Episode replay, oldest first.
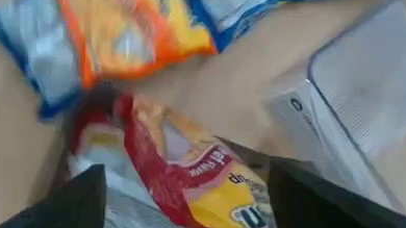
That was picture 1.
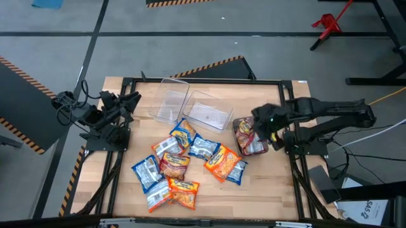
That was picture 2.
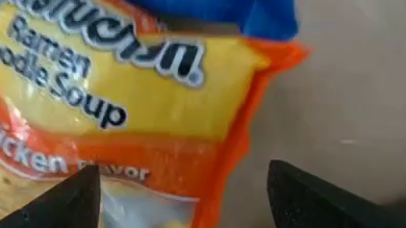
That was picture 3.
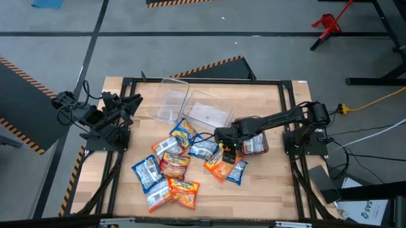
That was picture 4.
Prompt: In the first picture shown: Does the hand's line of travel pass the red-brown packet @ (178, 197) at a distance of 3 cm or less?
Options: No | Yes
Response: No

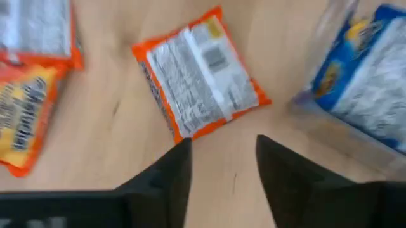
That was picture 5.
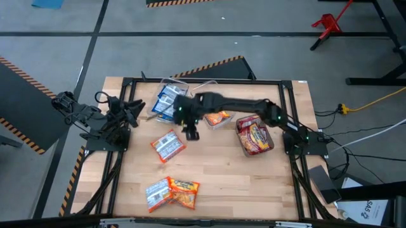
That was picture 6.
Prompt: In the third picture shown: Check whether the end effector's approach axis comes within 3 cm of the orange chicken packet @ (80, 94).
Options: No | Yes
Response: No

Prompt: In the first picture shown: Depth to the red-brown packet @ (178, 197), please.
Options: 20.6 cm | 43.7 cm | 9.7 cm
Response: 20.6 cm

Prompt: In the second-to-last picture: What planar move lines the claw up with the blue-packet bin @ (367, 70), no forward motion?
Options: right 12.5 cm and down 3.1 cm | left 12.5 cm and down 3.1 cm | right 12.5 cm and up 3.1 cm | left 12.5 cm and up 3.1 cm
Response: right 12.5 cm and up 3.1 cm

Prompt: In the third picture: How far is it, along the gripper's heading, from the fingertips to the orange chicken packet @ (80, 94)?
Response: 0.7 cm

